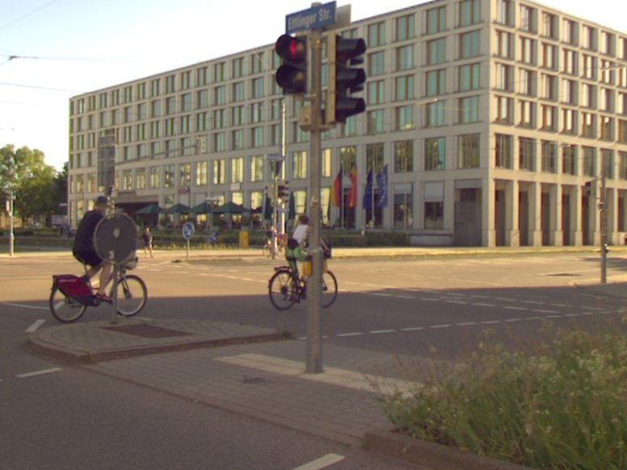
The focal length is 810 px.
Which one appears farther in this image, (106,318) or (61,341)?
(106,318)

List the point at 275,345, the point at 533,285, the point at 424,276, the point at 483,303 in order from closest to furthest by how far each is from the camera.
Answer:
the point at 275,345 < the point at 483,303 < the point at 533,285 < the point at 424,276

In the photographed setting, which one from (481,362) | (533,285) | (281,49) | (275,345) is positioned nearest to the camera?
(281,49)

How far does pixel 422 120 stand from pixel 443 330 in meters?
68.1

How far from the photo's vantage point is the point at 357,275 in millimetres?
26983

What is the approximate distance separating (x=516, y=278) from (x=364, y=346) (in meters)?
19.4

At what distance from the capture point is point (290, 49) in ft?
24.5

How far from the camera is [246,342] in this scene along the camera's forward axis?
384 inches

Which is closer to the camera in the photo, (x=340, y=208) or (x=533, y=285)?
(x=533, y=285)

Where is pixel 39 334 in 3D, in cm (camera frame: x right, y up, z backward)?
(-369, -131, -1060)

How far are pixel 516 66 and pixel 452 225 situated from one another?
15507 mm

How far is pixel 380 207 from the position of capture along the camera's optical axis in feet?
243

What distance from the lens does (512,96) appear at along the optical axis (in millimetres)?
75951

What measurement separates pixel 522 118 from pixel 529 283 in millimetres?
54430

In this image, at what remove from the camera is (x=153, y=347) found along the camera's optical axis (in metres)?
8.81

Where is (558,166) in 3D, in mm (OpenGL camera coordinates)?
(23952, 6612, -81435)

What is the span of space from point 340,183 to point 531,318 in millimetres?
63301

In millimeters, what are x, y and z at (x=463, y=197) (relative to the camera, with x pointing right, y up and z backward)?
(14034, 3500, -77261)

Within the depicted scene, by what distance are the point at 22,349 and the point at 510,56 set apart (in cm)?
7228

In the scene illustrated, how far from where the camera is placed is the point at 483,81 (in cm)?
7343

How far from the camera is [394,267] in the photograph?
32.4 m

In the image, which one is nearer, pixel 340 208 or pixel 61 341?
pixel 61 341

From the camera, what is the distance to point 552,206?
8106 cm
